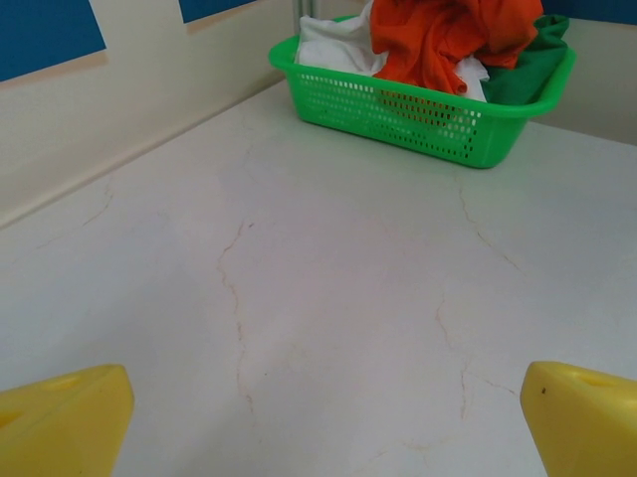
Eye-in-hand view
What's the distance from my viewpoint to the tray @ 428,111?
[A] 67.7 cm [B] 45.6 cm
B
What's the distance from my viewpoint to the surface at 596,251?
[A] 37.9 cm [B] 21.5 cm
A
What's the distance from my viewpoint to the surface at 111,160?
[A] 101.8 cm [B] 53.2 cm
B
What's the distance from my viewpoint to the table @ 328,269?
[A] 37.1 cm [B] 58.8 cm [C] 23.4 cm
A
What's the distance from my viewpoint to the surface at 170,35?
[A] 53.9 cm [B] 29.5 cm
A
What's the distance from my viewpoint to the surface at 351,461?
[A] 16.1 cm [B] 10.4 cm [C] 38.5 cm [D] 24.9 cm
D
